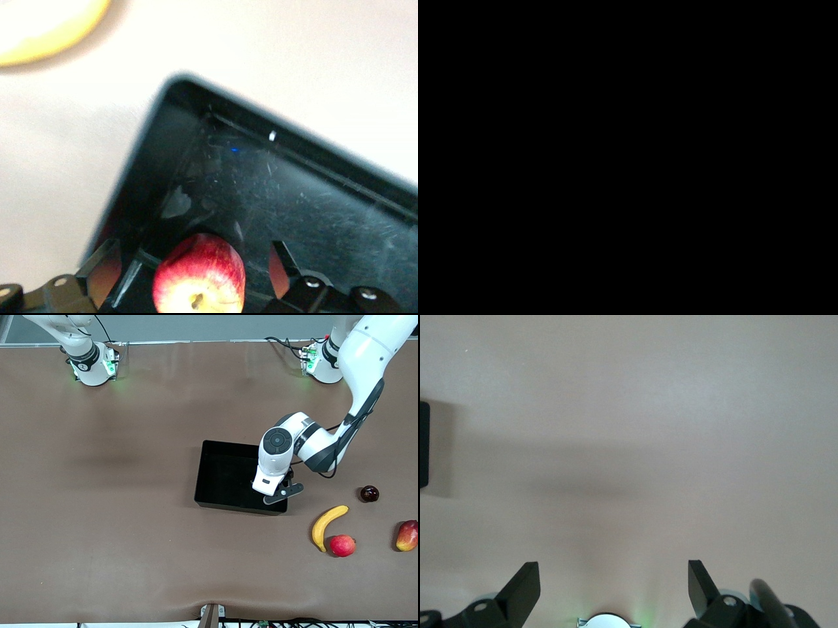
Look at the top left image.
(1) From the tips of the fingers, how far is it to the apple at pixel 199,284 (mm)? Leave out the unit.
Solution: 25
